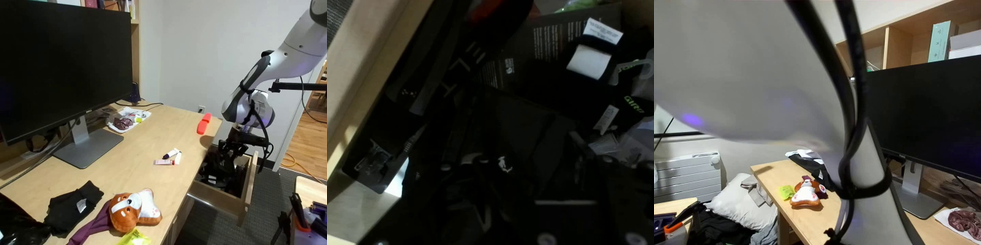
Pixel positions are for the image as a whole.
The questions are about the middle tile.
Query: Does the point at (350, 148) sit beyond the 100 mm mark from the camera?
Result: Yes
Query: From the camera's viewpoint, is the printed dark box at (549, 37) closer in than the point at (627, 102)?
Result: Yes
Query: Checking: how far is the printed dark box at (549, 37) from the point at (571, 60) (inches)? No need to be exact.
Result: 1 in
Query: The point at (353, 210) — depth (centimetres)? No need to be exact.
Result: 23 cm
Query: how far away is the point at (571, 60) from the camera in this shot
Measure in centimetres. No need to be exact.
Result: 22 cm
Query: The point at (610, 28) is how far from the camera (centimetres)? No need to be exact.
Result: 22 cm
